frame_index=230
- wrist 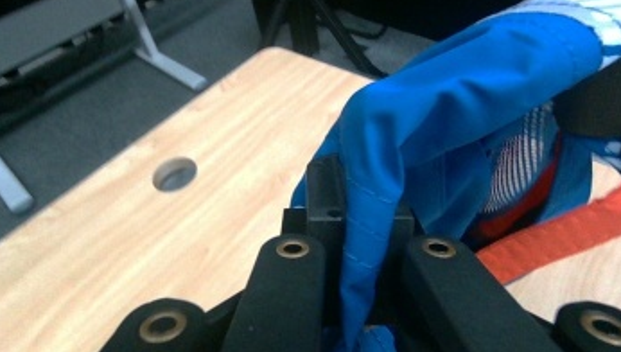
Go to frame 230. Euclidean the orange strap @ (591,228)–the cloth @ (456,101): 0.05 m
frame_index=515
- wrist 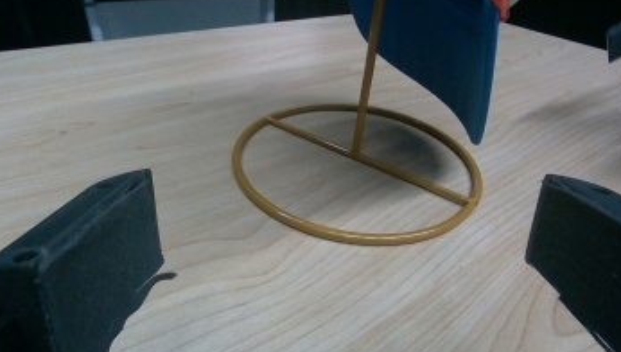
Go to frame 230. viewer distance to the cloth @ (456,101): 0.07 m
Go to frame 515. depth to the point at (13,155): 0.24 m
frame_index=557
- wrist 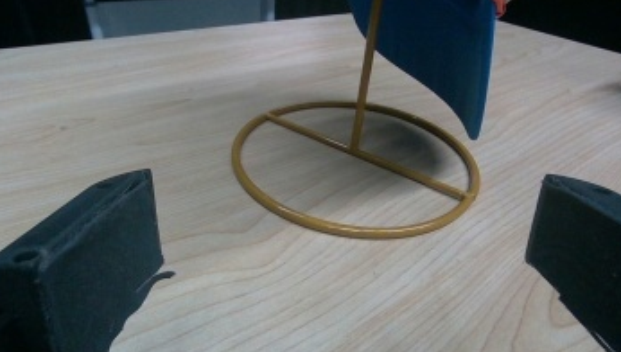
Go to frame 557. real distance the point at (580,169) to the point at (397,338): 0.20 m
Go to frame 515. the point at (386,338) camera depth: 0.15 m
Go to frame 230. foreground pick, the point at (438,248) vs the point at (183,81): The point at (438,248)
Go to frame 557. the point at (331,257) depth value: 0.19 m
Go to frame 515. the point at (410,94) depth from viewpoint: 0.36 m
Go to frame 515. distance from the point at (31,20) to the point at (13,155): 1.43 m
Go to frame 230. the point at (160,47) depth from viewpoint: 1.82 m
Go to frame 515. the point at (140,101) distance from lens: 0.31 m
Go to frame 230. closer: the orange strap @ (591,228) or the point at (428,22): The orange strap @ (591,228)
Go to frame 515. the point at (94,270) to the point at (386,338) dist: 0.12 m
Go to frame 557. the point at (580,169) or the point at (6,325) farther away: The point at (580,169)
